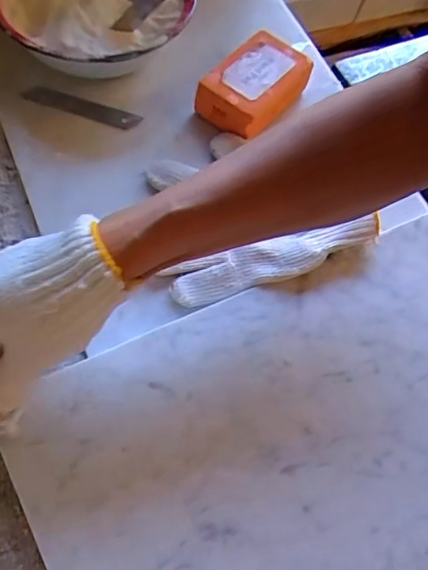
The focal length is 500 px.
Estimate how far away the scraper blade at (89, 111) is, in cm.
41.8
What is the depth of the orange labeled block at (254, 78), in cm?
41.7
